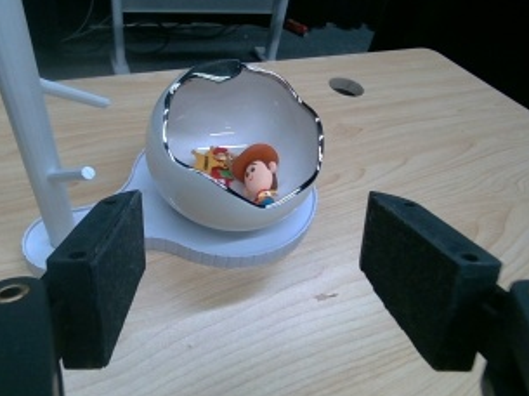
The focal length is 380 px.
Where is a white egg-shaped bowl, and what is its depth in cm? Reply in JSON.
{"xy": [229, 106], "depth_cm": 32.8}
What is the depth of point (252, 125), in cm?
33.7
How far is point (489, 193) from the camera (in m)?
0.40
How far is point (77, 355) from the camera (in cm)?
7.3
